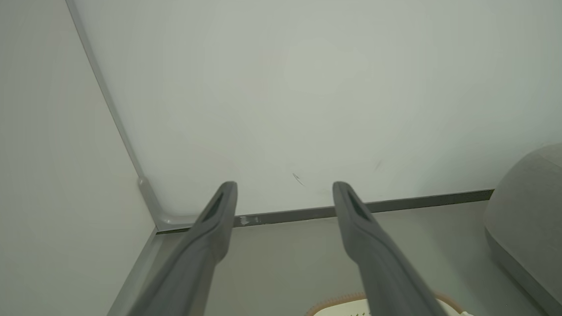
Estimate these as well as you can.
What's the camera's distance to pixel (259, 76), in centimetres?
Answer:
67.3 centimetres.
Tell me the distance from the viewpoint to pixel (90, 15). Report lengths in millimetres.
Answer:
620 millimetres.
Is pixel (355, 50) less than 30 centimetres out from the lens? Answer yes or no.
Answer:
No.
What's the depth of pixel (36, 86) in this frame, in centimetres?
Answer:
48.8 centimetres.
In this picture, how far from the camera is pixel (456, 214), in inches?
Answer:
31.5 inches.
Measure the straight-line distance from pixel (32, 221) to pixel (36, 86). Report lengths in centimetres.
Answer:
27.6 centimetres.
